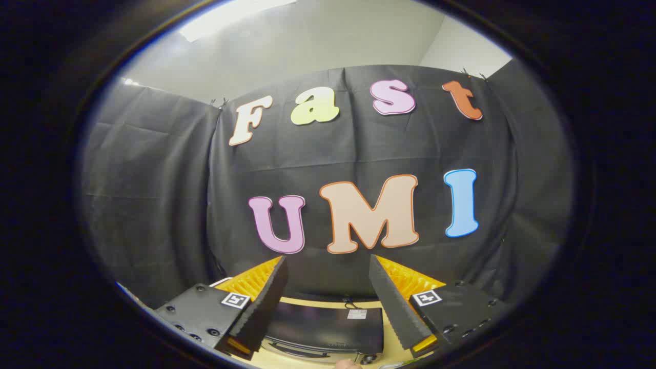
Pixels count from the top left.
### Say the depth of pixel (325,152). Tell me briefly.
About 67.7 cm from the camera.

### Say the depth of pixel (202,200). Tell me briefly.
About 75.7 cm from the camera.

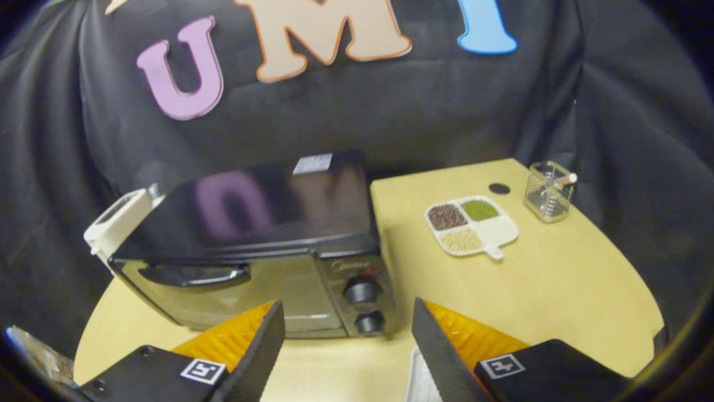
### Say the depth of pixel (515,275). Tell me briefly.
About 35.1 cm from the camera.

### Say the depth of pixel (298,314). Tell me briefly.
About 25.5 cm from the camera.

